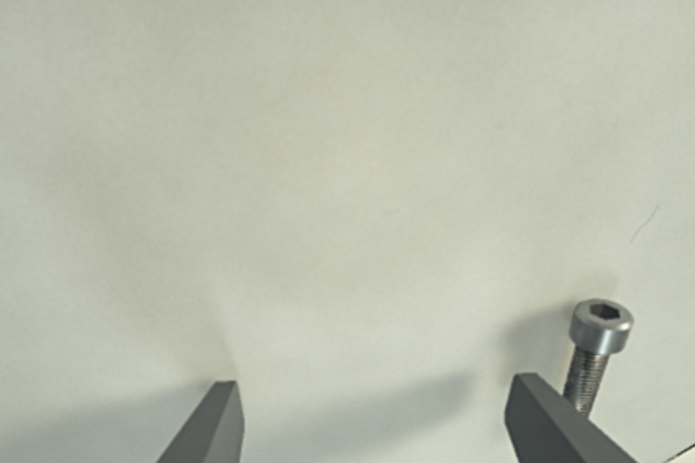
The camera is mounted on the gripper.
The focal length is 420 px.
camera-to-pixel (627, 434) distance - 13.7 centimetres
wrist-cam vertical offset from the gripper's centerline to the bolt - 1.9 centimetres up
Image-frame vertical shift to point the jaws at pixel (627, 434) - Down
